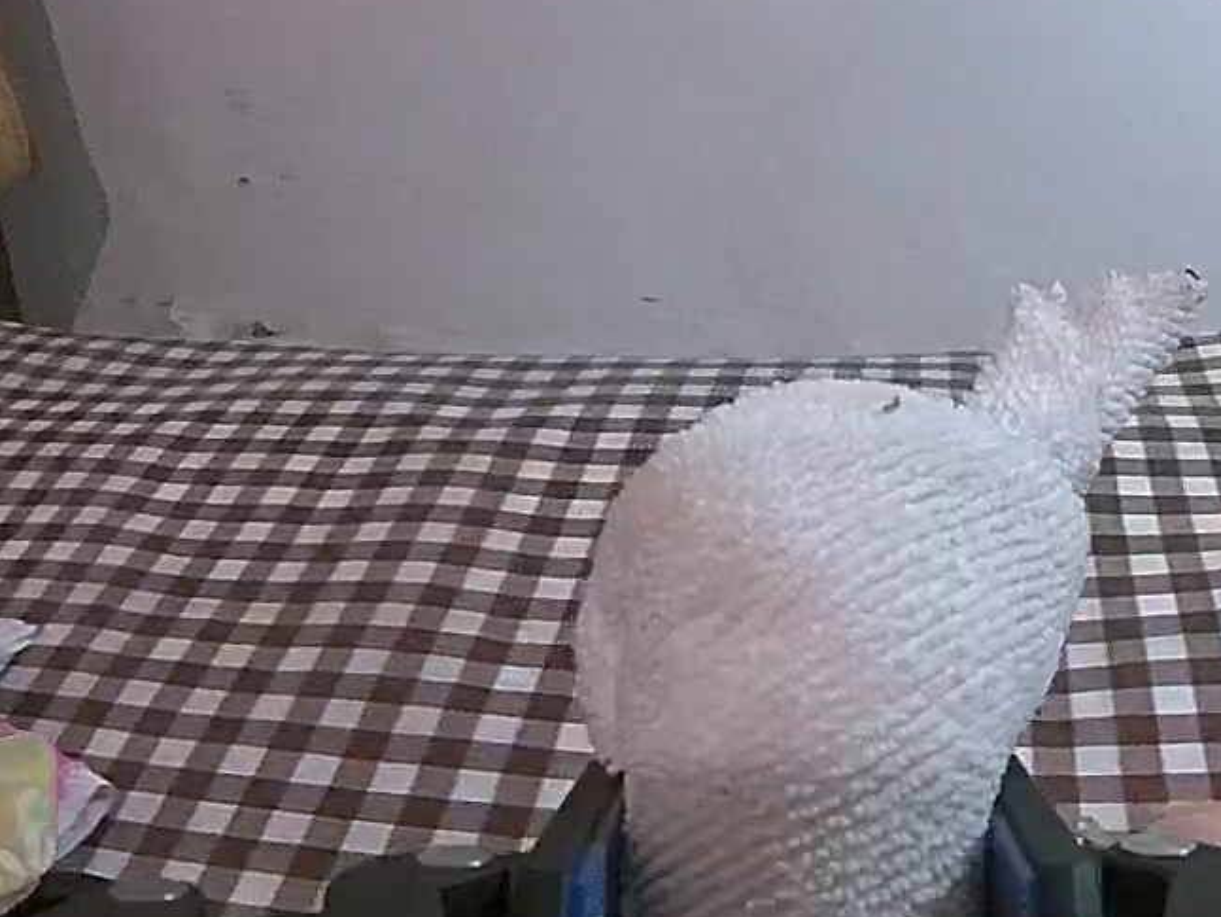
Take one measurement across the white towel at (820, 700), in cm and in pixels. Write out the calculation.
Physical size ≈ 4.2 cm
Opposite edges: (578, 623), (1010, 761)
Apparent size = √((1010 − 578)² + (761 − 623)²) = 454 px
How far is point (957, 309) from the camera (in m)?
1.211
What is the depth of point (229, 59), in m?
1.231
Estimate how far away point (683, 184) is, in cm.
120.7
